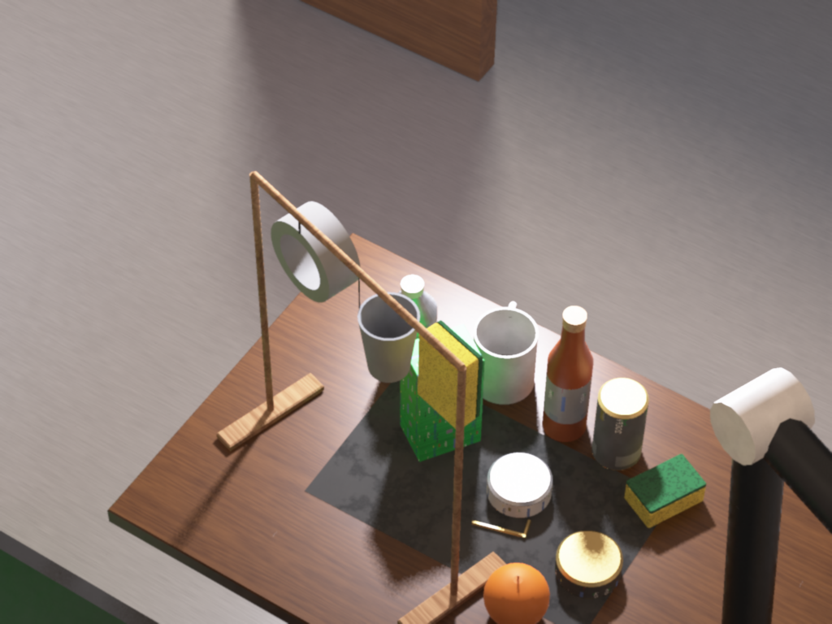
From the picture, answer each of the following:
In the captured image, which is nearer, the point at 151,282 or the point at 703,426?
the point at 703,426

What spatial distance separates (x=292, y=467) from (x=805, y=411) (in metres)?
0.883

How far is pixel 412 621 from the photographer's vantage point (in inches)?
109.16

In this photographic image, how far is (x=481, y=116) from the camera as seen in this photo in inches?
177.18

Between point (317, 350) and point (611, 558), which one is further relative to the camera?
point (317, 350)

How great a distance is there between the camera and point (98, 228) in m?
4.301

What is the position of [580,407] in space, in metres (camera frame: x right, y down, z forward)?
(0.216, 0.125, 2.914)

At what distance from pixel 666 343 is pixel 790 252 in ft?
1.115

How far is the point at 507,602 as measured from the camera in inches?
107.43

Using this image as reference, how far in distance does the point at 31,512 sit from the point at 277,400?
104.0 cm

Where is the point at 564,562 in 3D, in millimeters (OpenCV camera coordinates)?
(187, 317, 2803)

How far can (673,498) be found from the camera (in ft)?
9.387

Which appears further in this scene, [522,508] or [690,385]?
[690,385]

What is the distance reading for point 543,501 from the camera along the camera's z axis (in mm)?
2874

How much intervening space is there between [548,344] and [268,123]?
155.1cm

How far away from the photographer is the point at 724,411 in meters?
2.262

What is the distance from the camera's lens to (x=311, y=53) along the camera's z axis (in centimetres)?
461.3
